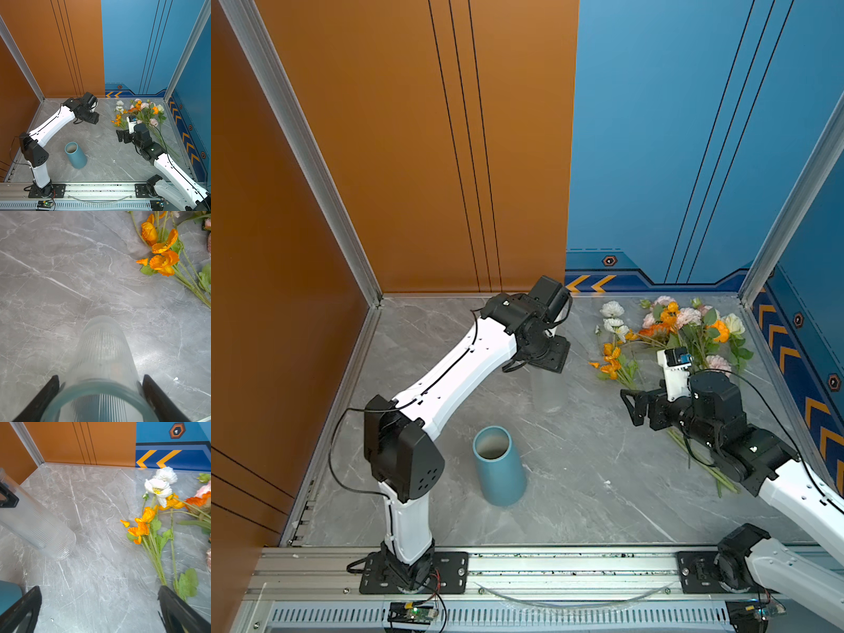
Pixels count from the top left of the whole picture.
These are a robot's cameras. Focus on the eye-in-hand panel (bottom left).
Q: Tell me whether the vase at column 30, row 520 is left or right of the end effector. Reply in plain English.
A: Should be left.
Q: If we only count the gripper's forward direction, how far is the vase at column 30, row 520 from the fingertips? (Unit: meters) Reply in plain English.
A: 0.133 metres ahead.
